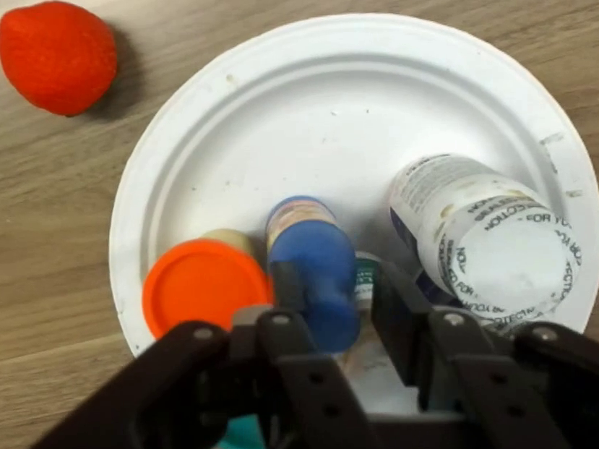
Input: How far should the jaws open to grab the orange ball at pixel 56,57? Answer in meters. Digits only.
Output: 0.044
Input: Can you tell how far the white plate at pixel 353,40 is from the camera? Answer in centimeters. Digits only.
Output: 21.0
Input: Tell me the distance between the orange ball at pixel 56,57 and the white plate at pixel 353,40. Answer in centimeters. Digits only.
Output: 11.5
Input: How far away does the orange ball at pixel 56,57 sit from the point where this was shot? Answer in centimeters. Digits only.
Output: 19.8
